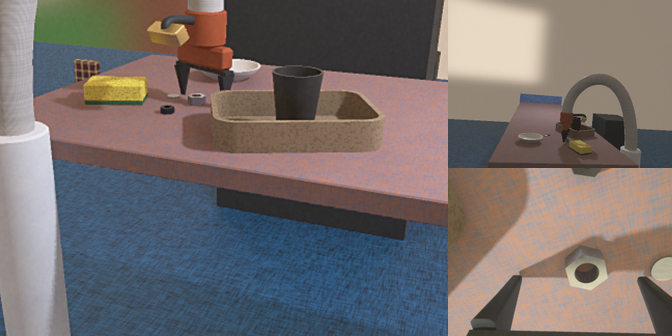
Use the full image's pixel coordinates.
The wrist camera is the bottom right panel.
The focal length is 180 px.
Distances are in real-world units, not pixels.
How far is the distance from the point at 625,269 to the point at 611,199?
5.4 cm

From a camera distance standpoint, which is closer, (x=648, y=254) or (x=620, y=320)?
(x=648, y=254)

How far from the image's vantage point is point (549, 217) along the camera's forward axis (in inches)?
4.48

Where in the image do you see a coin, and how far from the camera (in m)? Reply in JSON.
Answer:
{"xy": [662, 268], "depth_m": 0.129}

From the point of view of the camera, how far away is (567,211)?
0.367 feet

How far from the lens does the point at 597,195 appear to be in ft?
0.351

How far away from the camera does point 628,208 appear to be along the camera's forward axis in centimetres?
11.1

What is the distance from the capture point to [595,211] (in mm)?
112

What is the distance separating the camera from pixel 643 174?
3.99 inches

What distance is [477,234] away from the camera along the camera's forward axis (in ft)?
0.393

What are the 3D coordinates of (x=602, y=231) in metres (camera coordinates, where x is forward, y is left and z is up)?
(0.118, -0.028, 0.014)

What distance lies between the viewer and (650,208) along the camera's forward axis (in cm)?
11.0

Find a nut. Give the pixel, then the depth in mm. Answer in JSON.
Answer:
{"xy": [589, 276], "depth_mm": 127}

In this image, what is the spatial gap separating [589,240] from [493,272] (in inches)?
2.94

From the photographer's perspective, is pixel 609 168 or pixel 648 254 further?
pixel 648 254

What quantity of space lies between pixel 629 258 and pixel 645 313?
2.37 inches

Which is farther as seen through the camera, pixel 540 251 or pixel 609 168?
pixel 540 251

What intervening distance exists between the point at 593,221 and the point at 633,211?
2.6 centimetres

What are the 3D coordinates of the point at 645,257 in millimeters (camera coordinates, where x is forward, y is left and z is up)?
(127, -61, -4)
